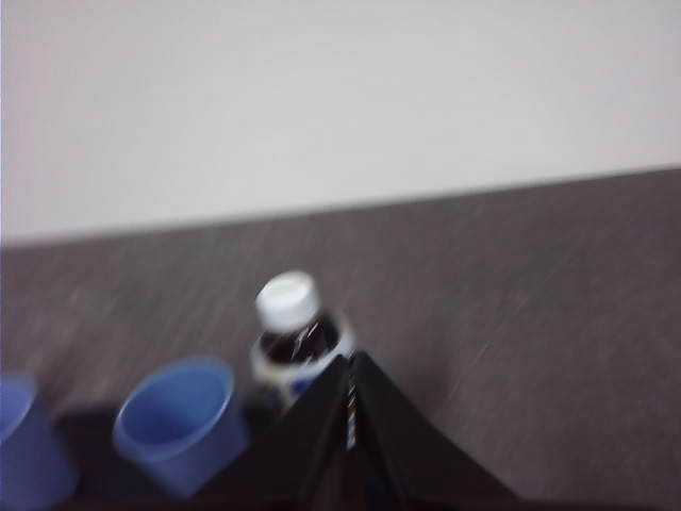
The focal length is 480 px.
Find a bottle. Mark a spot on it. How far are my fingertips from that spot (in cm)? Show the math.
Where the fingertips would meet: at (352, 369), depth ≈ 12.3 cm
Bottle: at (303, 335), depth ≈ 26.5 cm
Forward = object depth - fingertip depth = 26.5 - 12.3 = 14.2 cm
Right of the fingertips ≈ -2.6 cm
Down from the fingertips ≈ 1.6 cm
Total distance = sqrt(forward^2 + right^2 + down^2) = sqrt(14.2^2 + (-2.6)^2 + 1.6^2) = 14.5 cm
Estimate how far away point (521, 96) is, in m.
0.669
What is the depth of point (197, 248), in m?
0.736
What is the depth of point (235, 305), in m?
0.601
